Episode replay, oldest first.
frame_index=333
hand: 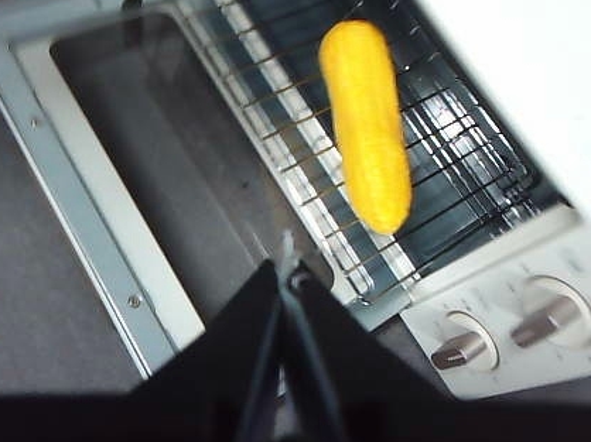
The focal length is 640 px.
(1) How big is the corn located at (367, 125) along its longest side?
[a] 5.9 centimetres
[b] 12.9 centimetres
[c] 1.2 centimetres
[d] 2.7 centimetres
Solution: [b] 12.9 centimetres
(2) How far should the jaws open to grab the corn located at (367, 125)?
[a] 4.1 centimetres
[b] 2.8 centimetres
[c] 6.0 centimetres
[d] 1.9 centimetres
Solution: [a] 4.1 centimetres
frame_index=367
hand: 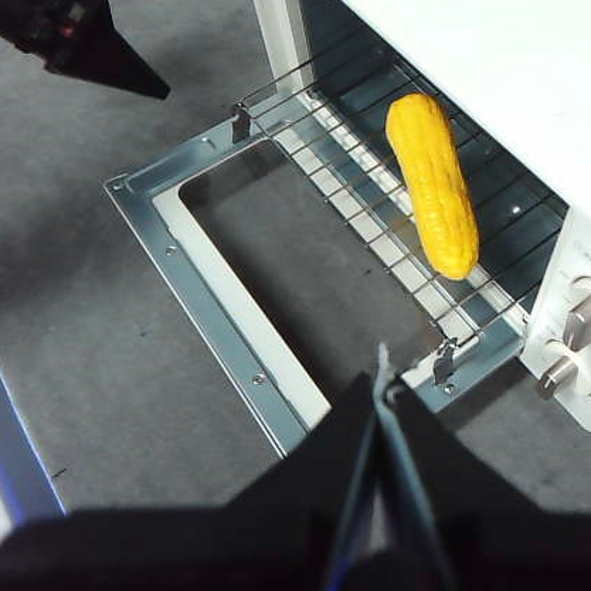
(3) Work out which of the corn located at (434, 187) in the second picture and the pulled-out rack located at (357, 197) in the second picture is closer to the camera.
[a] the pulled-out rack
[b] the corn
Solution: [b] the corn
